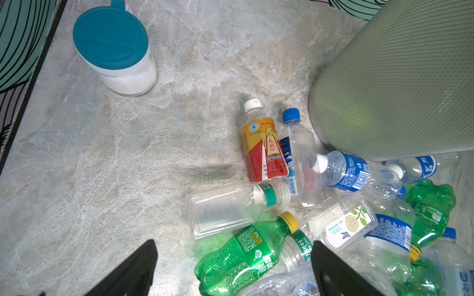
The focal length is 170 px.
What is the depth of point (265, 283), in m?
0.247
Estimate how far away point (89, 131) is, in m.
0.258
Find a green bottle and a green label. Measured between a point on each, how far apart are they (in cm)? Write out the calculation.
Green bottle: pixel (231, 267), depth: about 21.7 cm
Green label: pixel (259, 255), depth: about 21.9 cm
Offset across the image: about 3.9 cm
Depth offset = 21.9 - 21.7 = 0.2 cm
Distance = sqrt(offset across the image^2 + depth offset^2) = sqrt(3.9^2 + 0.2^2) = 3.9 cm
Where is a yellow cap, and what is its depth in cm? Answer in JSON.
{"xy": [290, 220], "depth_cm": 25.6}
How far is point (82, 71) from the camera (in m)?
0.273
